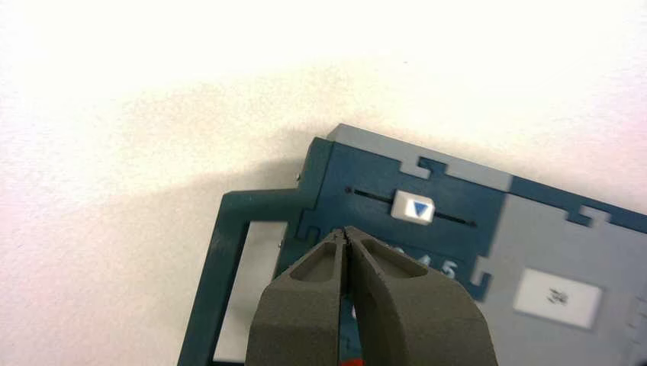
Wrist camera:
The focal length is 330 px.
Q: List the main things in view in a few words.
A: Dark gripper fingers, blue-and-grey board with white slider, dark handle, pale surface
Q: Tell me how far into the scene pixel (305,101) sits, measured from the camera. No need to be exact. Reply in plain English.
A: Its depth is about 25 cm.
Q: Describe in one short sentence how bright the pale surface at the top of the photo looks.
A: It is very bright and looks overexposed, almost pure white.
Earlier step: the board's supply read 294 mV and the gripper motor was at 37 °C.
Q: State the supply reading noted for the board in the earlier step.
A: 294 mV
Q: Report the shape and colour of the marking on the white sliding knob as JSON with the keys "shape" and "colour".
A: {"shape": "triangle", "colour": "blue"}
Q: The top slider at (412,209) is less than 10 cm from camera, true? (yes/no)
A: No
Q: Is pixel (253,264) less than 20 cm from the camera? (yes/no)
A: No
